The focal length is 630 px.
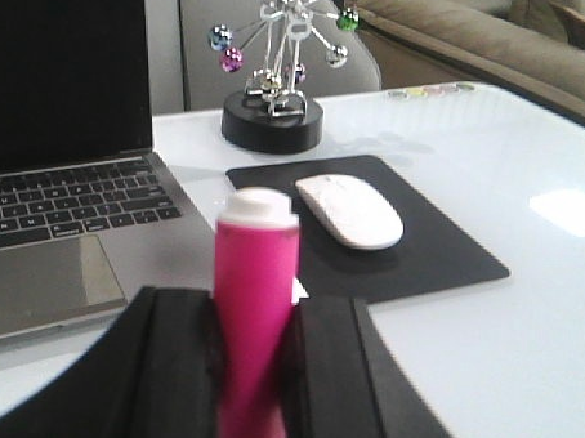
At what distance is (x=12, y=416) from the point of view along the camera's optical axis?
74mm

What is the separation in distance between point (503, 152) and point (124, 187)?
407 millimetres

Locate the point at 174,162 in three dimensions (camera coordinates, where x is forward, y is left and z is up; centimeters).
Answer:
(58.8, 11.1, 5.3)

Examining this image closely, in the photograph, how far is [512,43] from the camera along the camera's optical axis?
1333mm

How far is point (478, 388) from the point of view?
1.284ft

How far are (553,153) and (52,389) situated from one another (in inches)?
27.69

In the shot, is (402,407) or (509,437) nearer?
(402,407)

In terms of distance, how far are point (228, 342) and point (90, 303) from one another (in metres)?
0.31

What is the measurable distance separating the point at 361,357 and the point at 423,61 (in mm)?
1472

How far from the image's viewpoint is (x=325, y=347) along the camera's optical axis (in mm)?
98

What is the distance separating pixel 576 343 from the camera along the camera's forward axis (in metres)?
0.44

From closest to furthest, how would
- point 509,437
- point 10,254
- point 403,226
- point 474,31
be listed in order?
point 509,437 < point 10,254 < point 403,226 < point 474,31

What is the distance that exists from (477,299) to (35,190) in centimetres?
35.1

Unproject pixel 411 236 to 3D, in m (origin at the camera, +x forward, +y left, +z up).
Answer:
(0.524, -0.097, -0.014)

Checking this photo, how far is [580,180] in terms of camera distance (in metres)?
0.65

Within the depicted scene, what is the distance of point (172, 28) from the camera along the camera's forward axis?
2.767ft

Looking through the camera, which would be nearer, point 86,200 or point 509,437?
point 509,437

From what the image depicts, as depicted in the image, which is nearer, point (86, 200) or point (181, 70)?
point (86, 200)

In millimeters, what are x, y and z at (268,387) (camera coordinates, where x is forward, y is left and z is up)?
(111, 4, -29)

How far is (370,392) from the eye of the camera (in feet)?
0.29

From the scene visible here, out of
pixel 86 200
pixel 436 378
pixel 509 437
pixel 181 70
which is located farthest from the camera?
pixel 181 70

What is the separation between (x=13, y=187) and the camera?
19.72 inches

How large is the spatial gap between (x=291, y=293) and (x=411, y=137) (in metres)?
0.62
